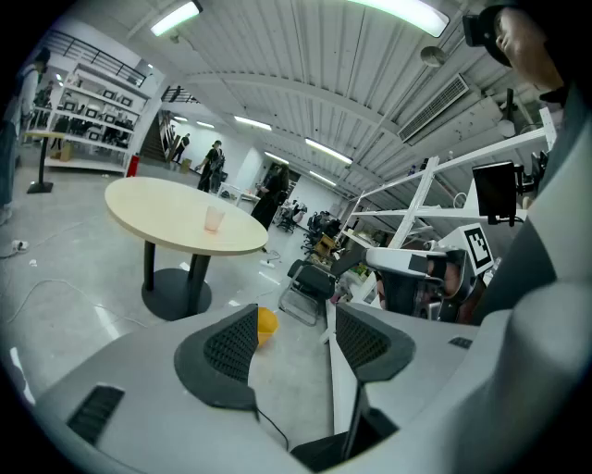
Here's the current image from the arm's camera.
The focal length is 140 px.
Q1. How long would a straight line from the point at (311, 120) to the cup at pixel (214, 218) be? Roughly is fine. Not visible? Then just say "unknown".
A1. roughly 3.5m

